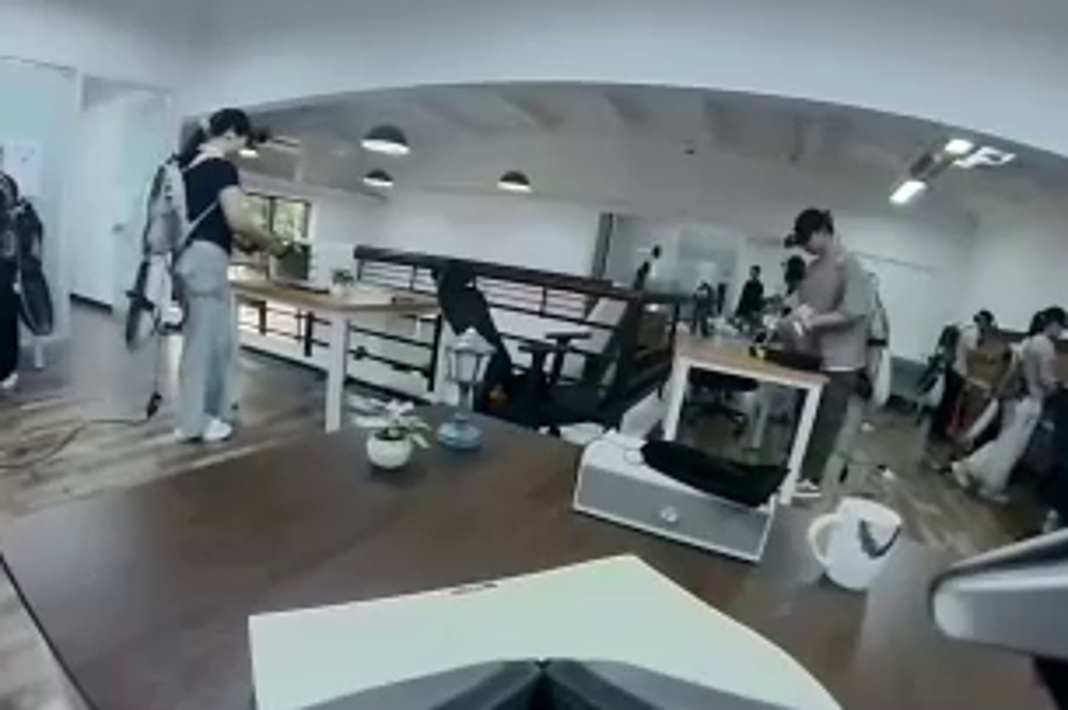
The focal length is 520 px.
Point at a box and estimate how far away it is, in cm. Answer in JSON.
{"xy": [614, 487], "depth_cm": 66.5}
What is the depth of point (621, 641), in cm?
36.4
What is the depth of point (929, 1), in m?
1.917
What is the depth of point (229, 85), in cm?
395.4
